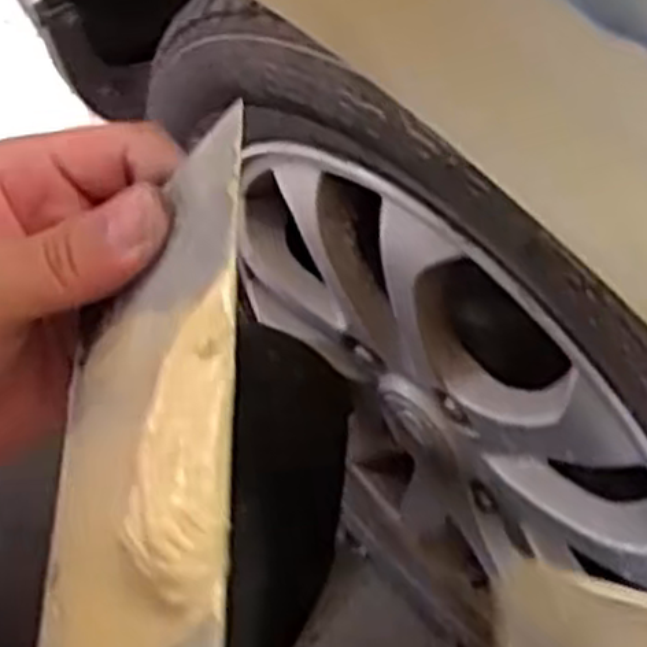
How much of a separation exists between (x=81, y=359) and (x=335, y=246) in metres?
0.332

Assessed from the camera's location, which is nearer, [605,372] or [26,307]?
[26,307]

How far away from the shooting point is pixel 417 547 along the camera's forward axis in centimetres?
82.0

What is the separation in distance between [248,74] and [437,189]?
13.3cm

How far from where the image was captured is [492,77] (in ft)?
0.946

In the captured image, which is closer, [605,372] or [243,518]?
[605,372]

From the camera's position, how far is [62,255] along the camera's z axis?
0.891 ft

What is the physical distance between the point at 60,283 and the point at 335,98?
0.239 metres

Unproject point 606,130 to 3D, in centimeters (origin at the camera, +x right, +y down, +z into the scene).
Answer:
(7.3, -5.0, 26.1)

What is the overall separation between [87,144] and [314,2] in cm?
9.3

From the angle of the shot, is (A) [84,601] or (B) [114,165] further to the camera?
(B) [114,165]

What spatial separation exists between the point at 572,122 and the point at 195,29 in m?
0.342

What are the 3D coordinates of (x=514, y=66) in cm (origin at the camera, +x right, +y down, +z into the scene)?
(5.3, -7.1, 27.8)

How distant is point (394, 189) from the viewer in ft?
1.679

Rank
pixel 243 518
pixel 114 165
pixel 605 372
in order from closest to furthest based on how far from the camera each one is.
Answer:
pixel 114 165, pixel 605 372, pixel 243 518

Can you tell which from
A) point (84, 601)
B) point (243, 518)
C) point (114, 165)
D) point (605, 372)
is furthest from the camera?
point (243, 518)

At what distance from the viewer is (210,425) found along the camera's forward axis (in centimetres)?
22.8

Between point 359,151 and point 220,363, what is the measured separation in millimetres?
293

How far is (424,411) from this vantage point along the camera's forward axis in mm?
635

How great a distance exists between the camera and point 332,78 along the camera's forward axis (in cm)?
47.0

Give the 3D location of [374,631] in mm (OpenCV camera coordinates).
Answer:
(42, 251, 885)

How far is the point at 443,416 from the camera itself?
2.034 feet

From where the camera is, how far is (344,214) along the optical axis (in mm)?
584
